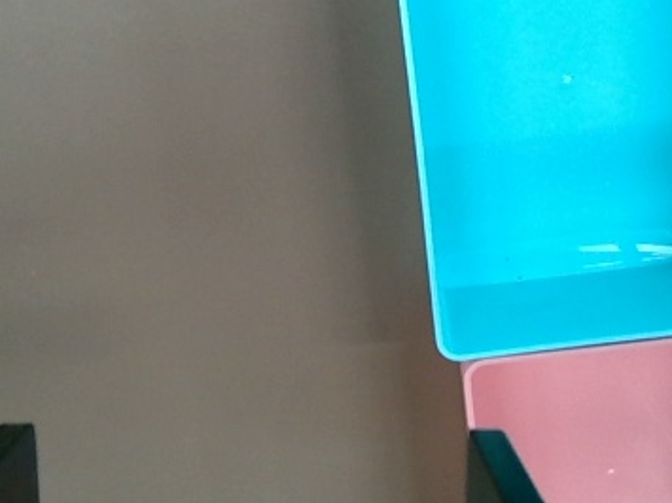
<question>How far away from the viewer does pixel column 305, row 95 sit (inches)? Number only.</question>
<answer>20.9</answer>
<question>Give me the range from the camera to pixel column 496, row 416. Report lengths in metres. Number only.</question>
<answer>0.609</answer>
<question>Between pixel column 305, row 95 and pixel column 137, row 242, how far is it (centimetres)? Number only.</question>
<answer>17.5</answer>
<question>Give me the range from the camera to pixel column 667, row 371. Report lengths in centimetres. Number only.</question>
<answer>59.7</answer>
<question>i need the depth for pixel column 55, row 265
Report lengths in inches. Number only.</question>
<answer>22.6</answer>
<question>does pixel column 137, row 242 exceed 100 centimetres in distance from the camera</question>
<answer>no</answer>
